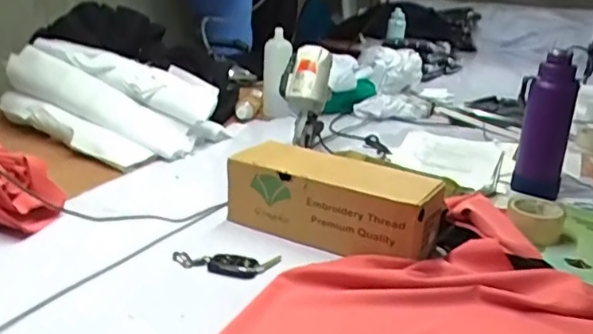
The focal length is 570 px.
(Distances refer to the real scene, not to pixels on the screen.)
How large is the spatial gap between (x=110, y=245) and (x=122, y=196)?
0.194 meters

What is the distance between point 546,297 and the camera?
751 millimetres

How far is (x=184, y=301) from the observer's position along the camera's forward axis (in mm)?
756

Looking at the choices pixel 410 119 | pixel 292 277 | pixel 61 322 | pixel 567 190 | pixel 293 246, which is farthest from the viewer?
pixel 410 119

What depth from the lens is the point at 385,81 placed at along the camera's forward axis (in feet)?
6.760

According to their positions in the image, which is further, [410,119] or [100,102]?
[410,119]

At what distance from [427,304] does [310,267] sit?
17.0 centimetres

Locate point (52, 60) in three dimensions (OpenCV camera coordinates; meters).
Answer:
(-0.577, -0.251, 1.339)

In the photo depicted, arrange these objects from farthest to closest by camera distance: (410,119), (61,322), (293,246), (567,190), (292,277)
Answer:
(410,119), (567,190), (293,246), (292,277), (61,322)

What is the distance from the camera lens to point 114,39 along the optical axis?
5.185 ft

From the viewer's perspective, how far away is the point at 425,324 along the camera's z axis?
2.372 ft

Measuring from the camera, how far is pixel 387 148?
1.411 metres

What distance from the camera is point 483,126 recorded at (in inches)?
67.18

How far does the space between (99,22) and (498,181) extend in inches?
44.43

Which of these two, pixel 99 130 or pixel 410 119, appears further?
pixel 410 119

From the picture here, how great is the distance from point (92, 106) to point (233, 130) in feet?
1.383

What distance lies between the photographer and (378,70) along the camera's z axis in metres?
2.047

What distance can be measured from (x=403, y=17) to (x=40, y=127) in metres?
1.892

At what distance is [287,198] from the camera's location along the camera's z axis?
0.918 metres

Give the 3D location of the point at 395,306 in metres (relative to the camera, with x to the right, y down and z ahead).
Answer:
(0.131, 0.184, 0.749)

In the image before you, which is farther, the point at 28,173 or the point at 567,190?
the point at 567,190

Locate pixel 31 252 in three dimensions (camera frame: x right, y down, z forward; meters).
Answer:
(-0.406, 0.131, 0.868)

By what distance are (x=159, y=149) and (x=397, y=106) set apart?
0.764 metres
